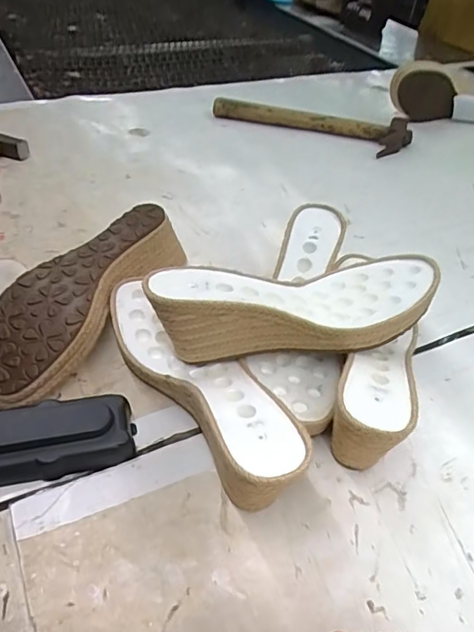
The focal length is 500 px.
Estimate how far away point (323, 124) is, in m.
0.735
